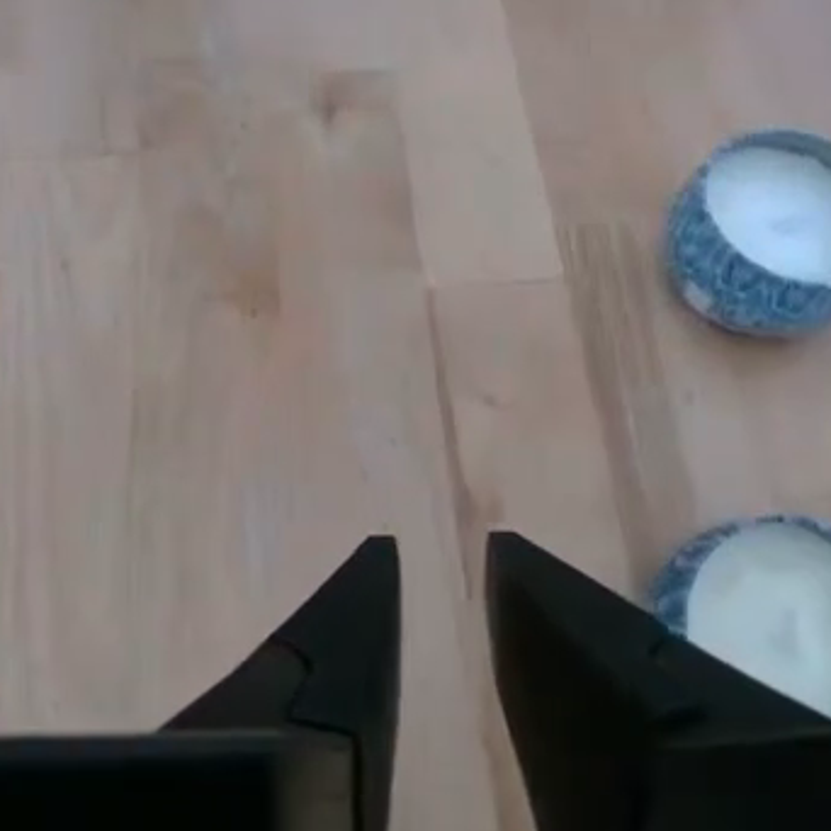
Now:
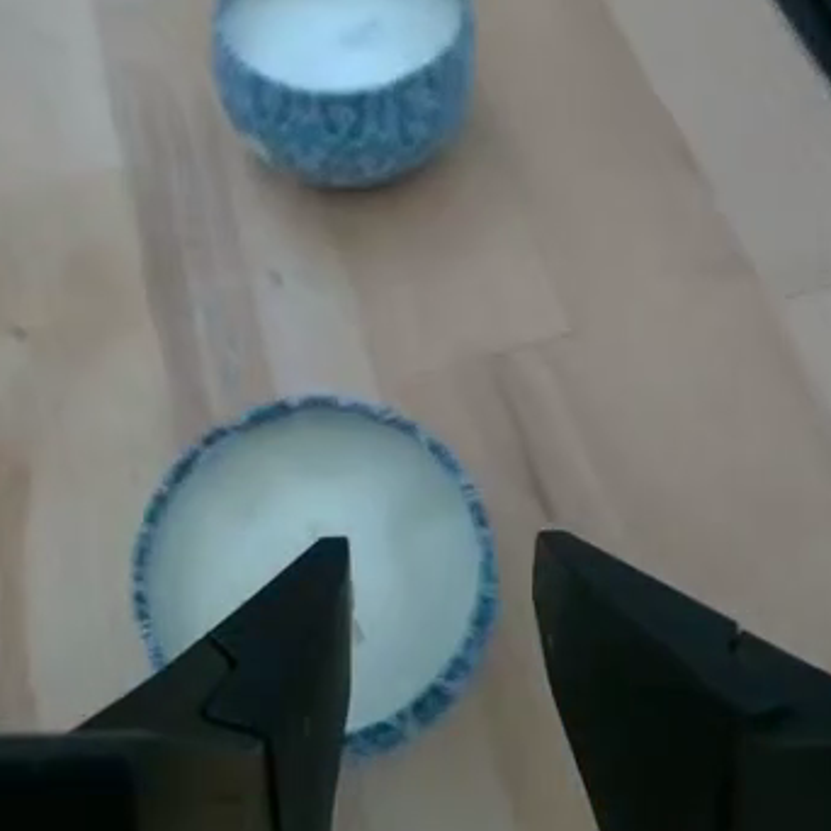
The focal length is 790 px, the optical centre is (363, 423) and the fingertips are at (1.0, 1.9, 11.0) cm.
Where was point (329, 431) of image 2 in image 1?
[791, 543]
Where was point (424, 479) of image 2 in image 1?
out of view
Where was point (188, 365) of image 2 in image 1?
[623, 454]
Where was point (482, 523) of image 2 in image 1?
out of view
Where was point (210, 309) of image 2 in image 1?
[638, 412]
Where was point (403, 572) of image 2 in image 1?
out of view
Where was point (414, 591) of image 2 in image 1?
out of view
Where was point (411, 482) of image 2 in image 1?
out of view
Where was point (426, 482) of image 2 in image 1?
out of view
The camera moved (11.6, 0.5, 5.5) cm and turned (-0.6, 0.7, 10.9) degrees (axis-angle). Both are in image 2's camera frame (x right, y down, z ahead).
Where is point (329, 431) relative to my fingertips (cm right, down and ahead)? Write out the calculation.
Same point in image 1: (791, 543)
Lens distortion: small
Without the rotation = (791, 543) rotated by (0.6, -0.7, -10.9) degrees = (792, 452)
Disparity in x = 792 − 329 = 463 px
Pixels from centre = 792 − 363 = 429 px
Depth = (focal length × move right − pixels from centre × move ahead) / disparity = (790 × 11.6 − 429 × 5.5) / 463 = (9164 − 2359.5) / 463 = 6804.5 / 463 = 14.7 cm
Right of the camera = (x − centre x) × depth / focal length = (329 − 363) × 14.7 / 790 = -0.6 cm
Down from the camera = (y − centre y) × depth / focal length = (431 − 423) × 14.7 / 790 = 0.1 cm
Offset = (right, down, depth) − fingertips = (-0.6, 0.1, 14.7) − (1.0, 1.9, 11.0) = (-1.6, -1.8, 3.7) cm
Would closing now pinch that exact spot? no
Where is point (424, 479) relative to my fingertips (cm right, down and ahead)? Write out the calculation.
Same point in image 1: out of view, so can't triangulate
Depth by eye ≈ 13.7 cm
Right of the camera = (x − centre x) × depth / focal length = (424 − 363) × 13.7 / 790 = 1.1 cm
Down from the camera = (y − centre y) × depth / focal length = (479 − 423) × 13.7 / 790 = 1.0 cm
Offset = (right, down, depth) − fingertips = (1.1, 1.0, 13.7) − (1.0, 1.9, 11.0) = (0.1, -0.9, 2.7) cm
Would closing now pinch that exact spot? no
